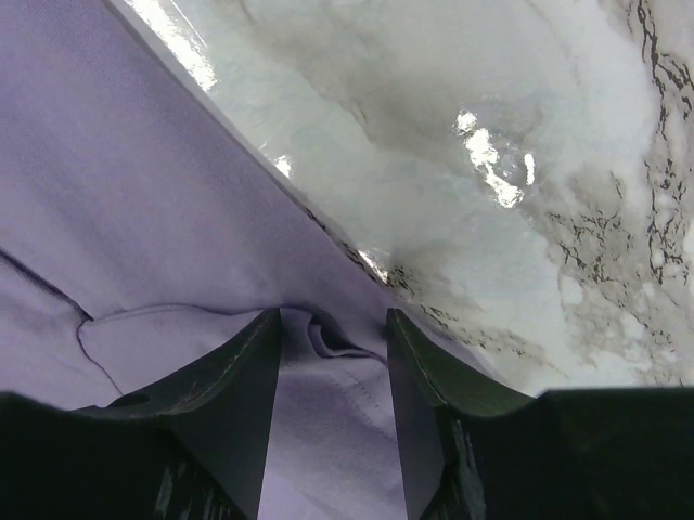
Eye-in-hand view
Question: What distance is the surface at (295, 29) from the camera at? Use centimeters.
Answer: approximately 11.5 centimeters

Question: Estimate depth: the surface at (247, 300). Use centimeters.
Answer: approximately 15.7 centimeters

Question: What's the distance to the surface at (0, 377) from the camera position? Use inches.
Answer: approximately 7.5 inches

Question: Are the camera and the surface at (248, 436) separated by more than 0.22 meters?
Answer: no

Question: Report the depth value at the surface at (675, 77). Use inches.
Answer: approximately 4.5 inches

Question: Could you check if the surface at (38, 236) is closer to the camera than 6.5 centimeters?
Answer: no

